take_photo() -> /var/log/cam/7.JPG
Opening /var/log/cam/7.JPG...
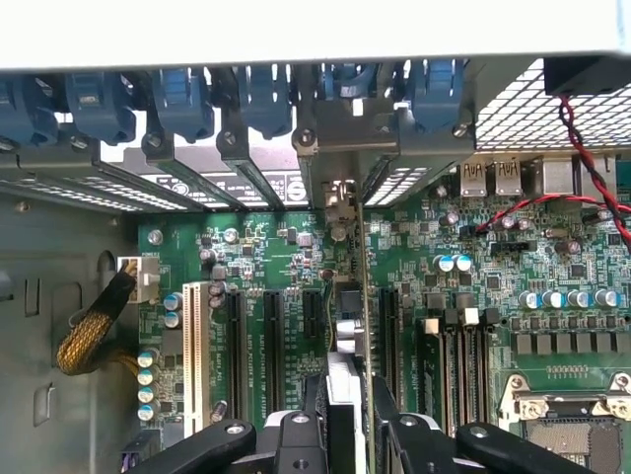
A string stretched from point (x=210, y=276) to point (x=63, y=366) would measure 8 centimetres.
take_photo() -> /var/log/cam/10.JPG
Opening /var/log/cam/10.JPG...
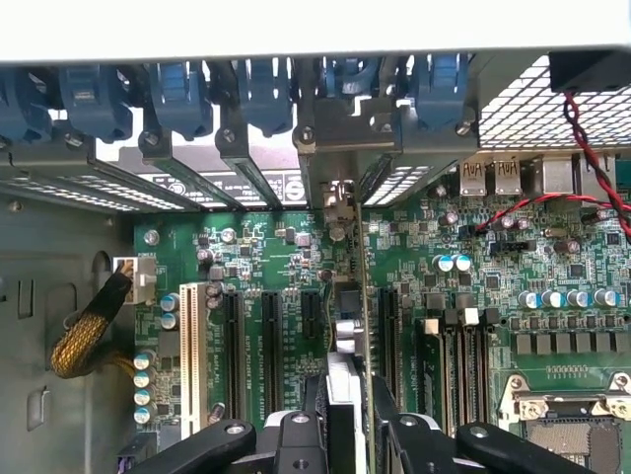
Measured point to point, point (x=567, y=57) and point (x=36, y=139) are 12 centimetres apart.
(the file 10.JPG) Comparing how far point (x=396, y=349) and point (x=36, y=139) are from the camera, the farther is point (x=396, y=349).
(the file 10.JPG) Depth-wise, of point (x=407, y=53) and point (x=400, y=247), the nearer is point (x=407, y=53).
